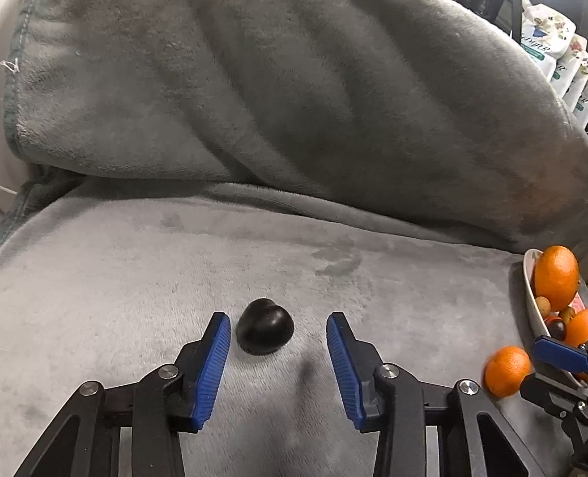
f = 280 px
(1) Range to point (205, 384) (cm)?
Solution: around 7.5 centimetres
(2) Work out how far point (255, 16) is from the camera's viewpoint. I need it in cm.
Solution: around 11.3 centimetres
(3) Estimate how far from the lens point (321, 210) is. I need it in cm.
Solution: around 21.2 centimetres
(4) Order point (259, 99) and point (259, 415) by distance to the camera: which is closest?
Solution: point (259, 415)
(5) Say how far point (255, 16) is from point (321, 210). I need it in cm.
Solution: around 14.6 centimetres
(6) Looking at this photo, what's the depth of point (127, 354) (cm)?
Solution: around 10.6 centimetres
